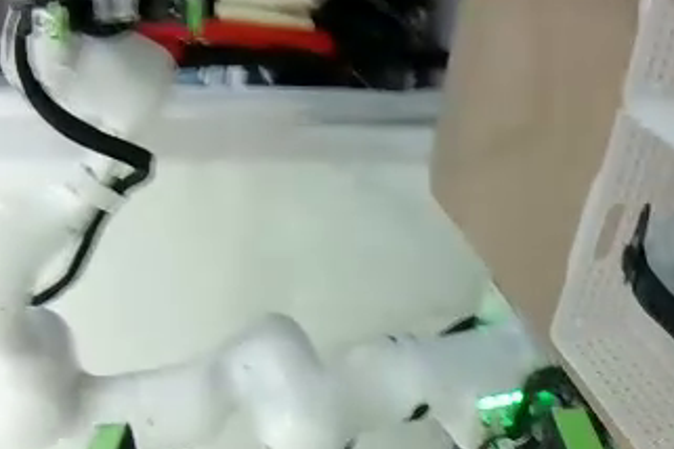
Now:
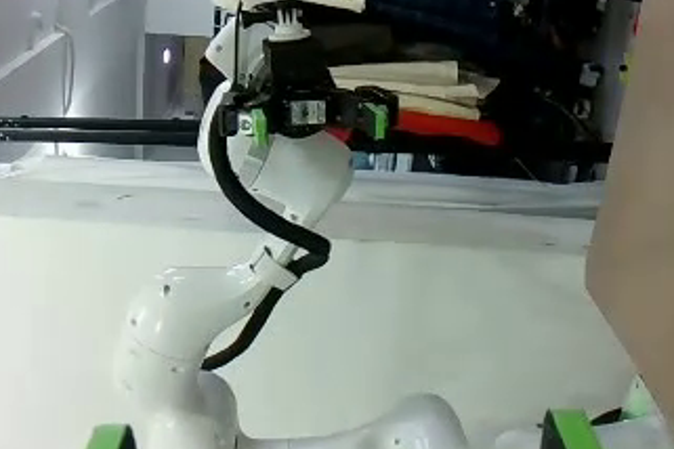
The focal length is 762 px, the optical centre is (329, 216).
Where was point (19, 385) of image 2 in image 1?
out of view
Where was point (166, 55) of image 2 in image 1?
out of view
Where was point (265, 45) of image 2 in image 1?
out of view
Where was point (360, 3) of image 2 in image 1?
out of view
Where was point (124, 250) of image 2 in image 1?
out of view
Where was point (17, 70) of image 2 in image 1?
out of view
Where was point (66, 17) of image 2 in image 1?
out of view
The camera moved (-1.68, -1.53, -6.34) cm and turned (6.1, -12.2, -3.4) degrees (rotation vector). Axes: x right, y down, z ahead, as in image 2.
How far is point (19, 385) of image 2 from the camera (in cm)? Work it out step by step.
Same point in image 1: out of view, so can't triangulate
Depth by eye ≈ 207.1 cm
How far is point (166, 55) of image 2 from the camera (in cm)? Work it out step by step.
Same point in image 1: out of view, so can't triangulate
Depth by eye ≈ 584.0 cm
